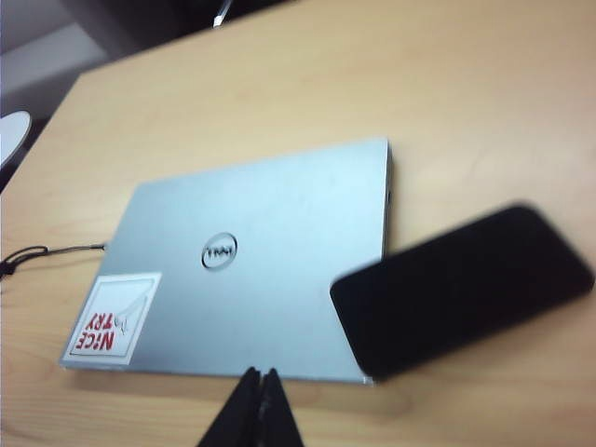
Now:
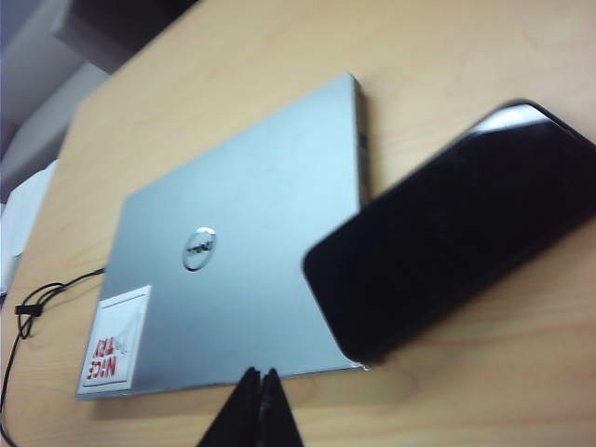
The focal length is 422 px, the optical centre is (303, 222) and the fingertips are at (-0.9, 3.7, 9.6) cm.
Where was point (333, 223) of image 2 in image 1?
[359, 261]
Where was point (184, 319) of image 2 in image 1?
[196, 312]
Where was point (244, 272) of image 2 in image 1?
[265, 282]
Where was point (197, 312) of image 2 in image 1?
[211, 308]
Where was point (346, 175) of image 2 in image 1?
[375, 224]
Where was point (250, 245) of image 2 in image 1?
[274, 260]
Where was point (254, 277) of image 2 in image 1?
[275, 289]
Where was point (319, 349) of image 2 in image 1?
[333, 362]
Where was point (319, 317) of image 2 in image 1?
[342, 335]
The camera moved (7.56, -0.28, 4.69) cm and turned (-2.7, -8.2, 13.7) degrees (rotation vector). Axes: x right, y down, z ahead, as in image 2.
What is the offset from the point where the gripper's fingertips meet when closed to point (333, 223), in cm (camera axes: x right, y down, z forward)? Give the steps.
Match in image 1: (359, 261)
Lens distortion: small
With the camera's turn undone = (359, 261) rotated by (2.7, 8.2, -13.7) degrees = (427, 220)
Disparity in x = 427 - 333 = 94 px
Pixels from centre = 427 - 303 = 124 px
Depth = (focal length × move right - pixels from centre × move ahead) / disparity = (422 × 7.56 - 124 × 4.69) / 94 = (3190.32 - 581.56) / 94 = 2608.76 / 94 = 27.8 cm
Right of the camera = (x - centre x) × depth / focal length = (333 - 303) × 27.8 / 422 = 2.0 cm
Down from the camera = (y - centre y) × depth / focal length = (223 - 222) × 27.8 / 422 = 0.1 cm
From the fingertips = (right, down, depth) - fingertips = (2.0, 0.1, 27.8) - (-0.9, 3.7, 9.6) = (2.9, -3.6, 18.2) cm
Would the fingertips close on that exact spot? no
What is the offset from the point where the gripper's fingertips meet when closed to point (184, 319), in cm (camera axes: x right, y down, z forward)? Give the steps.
Match in image 1: (196, 312)
Lens distortion: small
With the camera's turn undone = (196, 312) rotated by (2.7, 8.2, -13.7) degrees = (280, 305)
Disparity in x = 280 - 184 = 96 px
Pixels from centre = 280 - 303 = -23 px
Depth = (focal length × move right - pixels from centre × move ahead) / disparity = (422 × 7.56 - (-23) × 4.69) / 96 = (3190.32 - (-107.87)) / 96 = 3298.19 / 96 = 34.4 cm
Right of the camera = (x - centre x) × depth / focal length = (184 - 303) × 34.4 / 422 = -9.7 cm
Down from the camera = (y - centre y) × depth / focal length = (319 - 222) × 34.4 / 422 = 7.9 cm
From the fingertips = (right, down, depth) - fingertips = (-9.7, 7.9, 34.4) - (-0.9, 3.7, 9.6) = (-8.8, 4.2, 24.8) cm
Would the fingertips close on that exact spot? no
